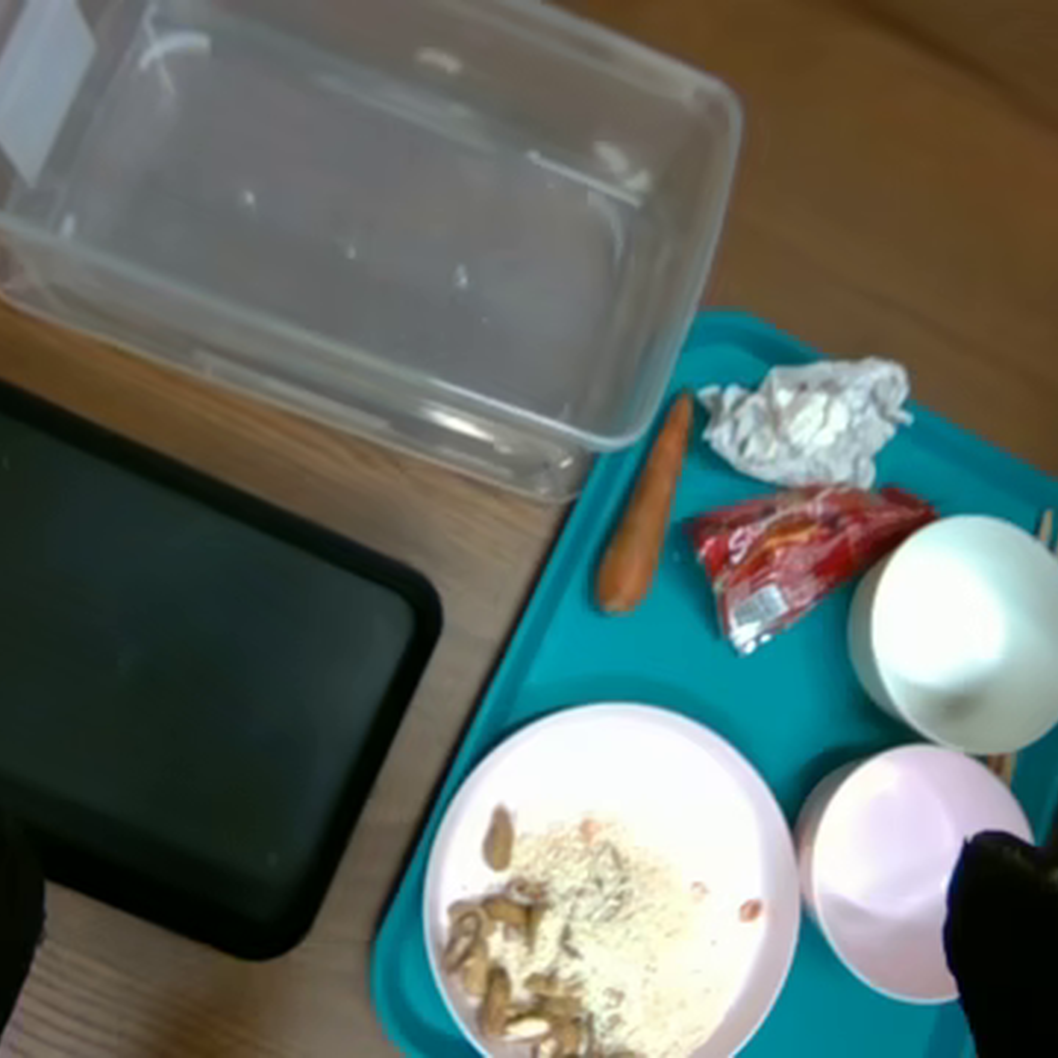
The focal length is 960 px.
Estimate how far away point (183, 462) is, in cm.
47.2
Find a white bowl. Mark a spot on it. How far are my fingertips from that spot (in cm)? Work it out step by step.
Where the fingertips would meet: pixel (487, 870), depth ≈ 9.5 cm
White bowl: pixel (968, 630), depth ≈ 49.2 cm
Ahead = object depth − fingertip depth = 49.2 − 9.5 = 39.7 cm
Right of the fingertips ≈ 24.5 cm
Down from the fingertips ≈ 1.7 cm
Distance = √(ahead² + right² + down²) = √(39.7² + 24.5² + 1.7²) = 46.7 cm
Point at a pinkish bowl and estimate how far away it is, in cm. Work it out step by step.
Pixel: (894, 812)
Opposite edges: (849, 967), (952, 749)
Apparent size = √((952 − 849)² + (967 − 749)²) = 241 px
Real size ≈ 12.0 cm
Depth = focal length × real size / apparent size = 960 × 12.0 / 241 = 47.8 cm
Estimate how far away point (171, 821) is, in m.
0.45
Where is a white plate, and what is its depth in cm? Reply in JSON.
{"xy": [621, 762], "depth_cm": 47.8}
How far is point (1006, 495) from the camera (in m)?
0.54
